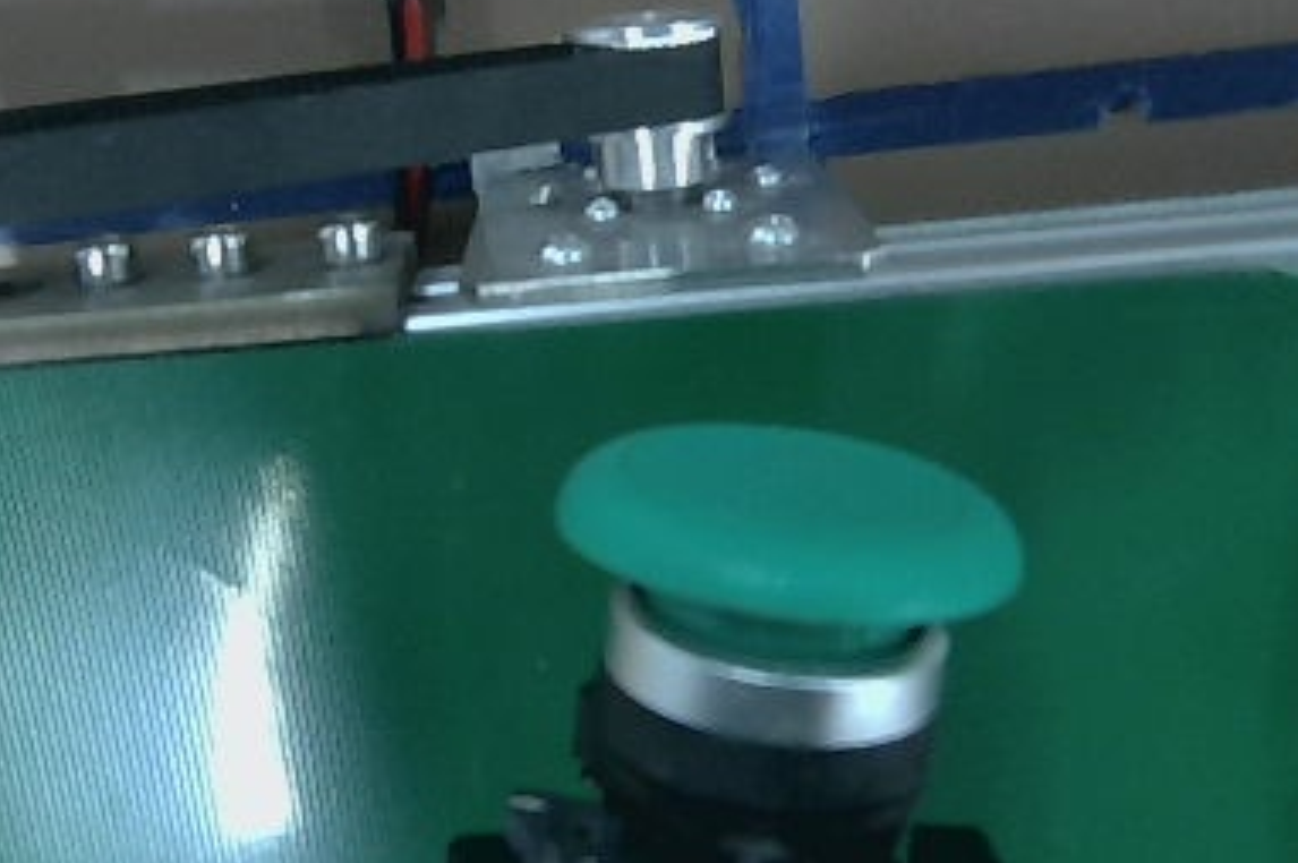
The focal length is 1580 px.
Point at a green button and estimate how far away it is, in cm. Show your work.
Location: (779, 541)
Endpoints: (569, 541), (1017, 541)
Size in pixels = 1017 - 569 = 448 px
Actual size ≈ 3.8 cm
Distance from the camera = focal length · actual size / size in pixels = 1580 · 3.8 / 448 = 13.4 cm
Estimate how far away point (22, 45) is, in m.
0.24
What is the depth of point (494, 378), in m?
0.18
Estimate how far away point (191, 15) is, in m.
0.24
